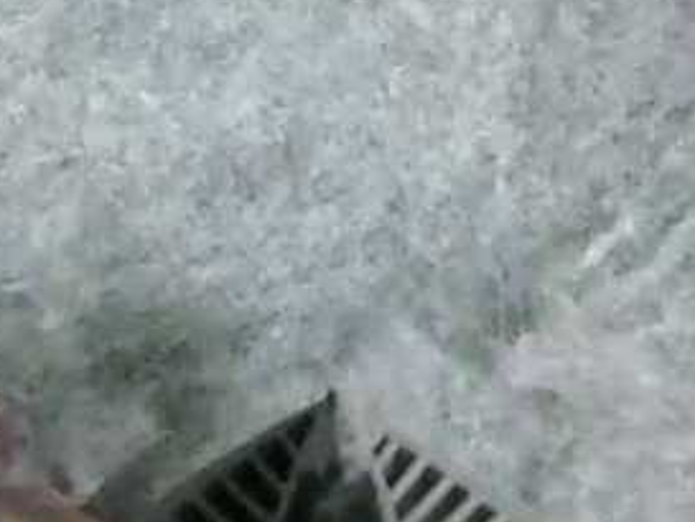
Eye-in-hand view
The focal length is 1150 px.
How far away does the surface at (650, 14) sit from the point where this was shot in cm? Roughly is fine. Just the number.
16

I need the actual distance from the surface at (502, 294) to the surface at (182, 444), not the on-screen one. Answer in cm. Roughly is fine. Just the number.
5

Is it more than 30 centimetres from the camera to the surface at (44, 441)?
no

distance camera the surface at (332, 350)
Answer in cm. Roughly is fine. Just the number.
16

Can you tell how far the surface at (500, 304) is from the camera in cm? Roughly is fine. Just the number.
16

